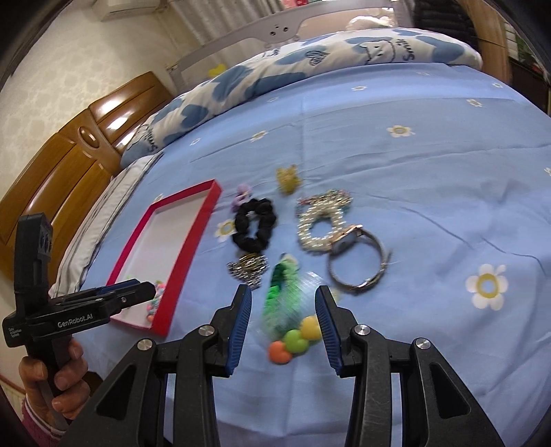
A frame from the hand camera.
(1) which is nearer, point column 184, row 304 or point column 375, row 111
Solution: Point column 184, row 304, I think.
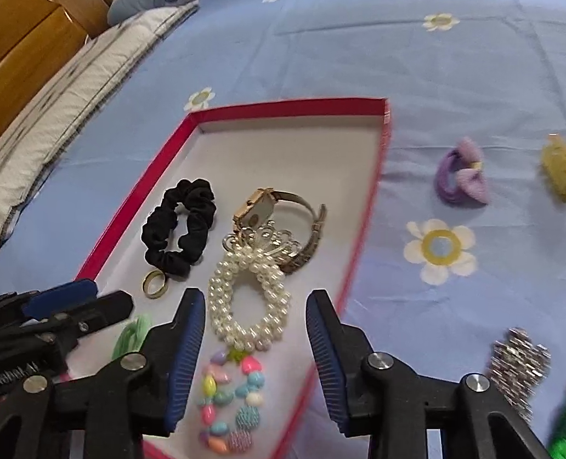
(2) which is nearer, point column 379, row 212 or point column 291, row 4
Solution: Point column 379, row 212, I think.
